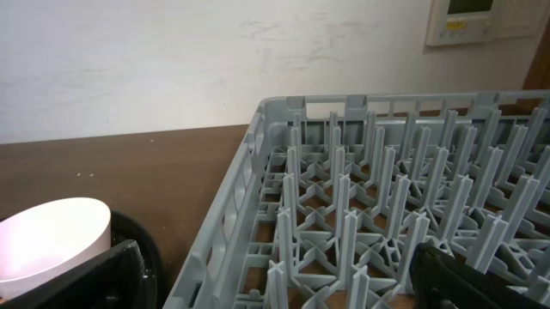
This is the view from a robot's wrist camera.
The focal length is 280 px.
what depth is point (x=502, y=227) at approximately 8.0 in
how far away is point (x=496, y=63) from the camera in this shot approximately 22.8 in
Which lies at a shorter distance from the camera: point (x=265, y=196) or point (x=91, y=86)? point (x=265, y=196)
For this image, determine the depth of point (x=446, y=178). approximately 15.1 in
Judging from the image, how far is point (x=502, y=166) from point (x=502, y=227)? approximately 8.0 in
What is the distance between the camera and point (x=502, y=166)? approximately 14.0 in
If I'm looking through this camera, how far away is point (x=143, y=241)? approximately 12.4 in
